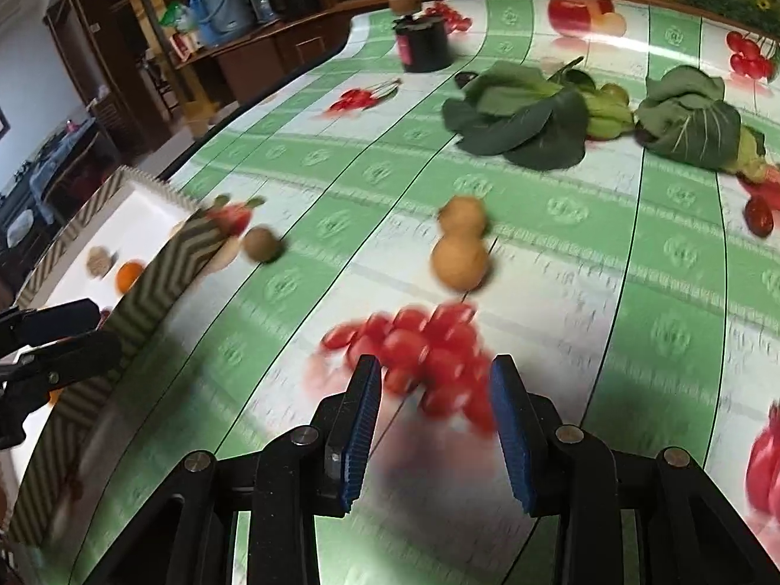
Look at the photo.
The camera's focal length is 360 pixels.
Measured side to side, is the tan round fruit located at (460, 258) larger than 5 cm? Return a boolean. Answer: false
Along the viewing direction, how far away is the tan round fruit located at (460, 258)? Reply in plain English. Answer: The tan round fruit located at (460, 258) appears at a camera distance of 154 mm.
